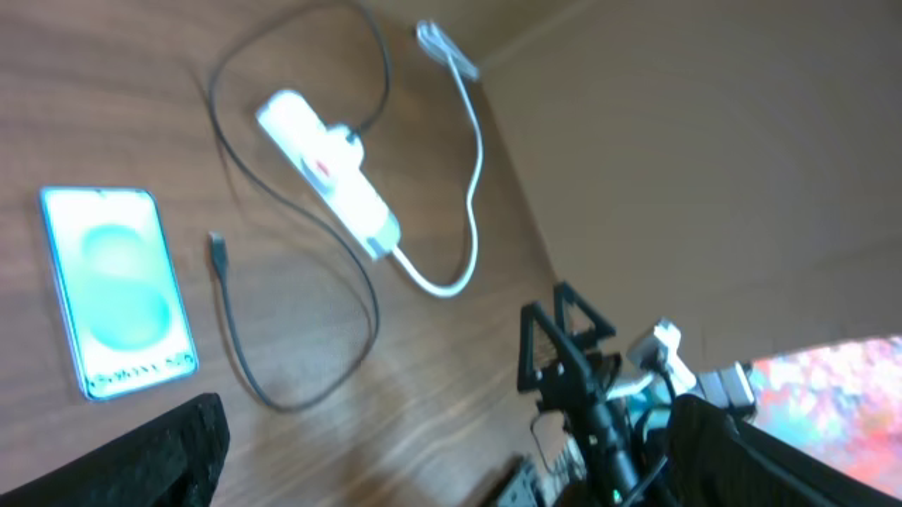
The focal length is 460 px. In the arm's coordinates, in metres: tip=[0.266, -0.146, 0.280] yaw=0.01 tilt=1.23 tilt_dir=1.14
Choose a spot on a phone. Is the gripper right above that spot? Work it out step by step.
Phone: at (114, 273)
Where the gripper would land: (35, 490)
Gap right in the picture ≈ -0.012 m, after correcting for the viewing angle (in raw pixels, the point is right of the landing spot)
Gap up in the picture ≈ 0.133 m
Picture right, in the arm's axes = (cos(yaw), sin(yaw)) = (cos(0.01), sin(0.01)) = (1.000, 0.010)
Picture up, in the arm's axes = (-sin(yaw), cos(yaw)) = (-0.010, 1.000)
Move = gap right · picture right + gap up · picture up = -0.012 · (1.000, 0.010) + 0.133 · (-0.010, 1.000) = (-0.013, 0.133) m
Target = tip + move = (0.266, -0.146) + (-0.013, 0.133) = (0.253, -0.013) m
Length of the move = √((-0.013)² + 0.133²) = 0.134 m
Lined up (within 0.02 m)? 0.134 ≥ 0.02, so no
